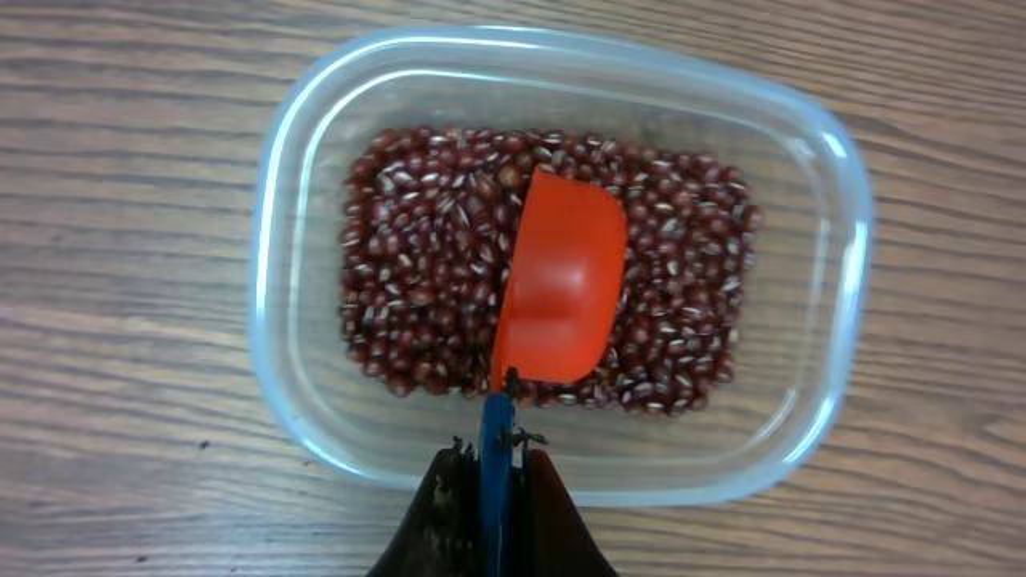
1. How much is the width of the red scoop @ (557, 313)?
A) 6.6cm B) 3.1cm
B) 3.1cm
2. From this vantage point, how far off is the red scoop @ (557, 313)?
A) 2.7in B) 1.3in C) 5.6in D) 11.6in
C) 5.6in
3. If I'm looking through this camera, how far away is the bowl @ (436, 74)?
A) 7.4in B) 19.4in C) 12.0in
A) 7.4in
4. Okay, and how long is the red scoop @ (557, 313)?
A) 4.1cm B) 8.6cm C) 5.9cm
C) 5.9cm
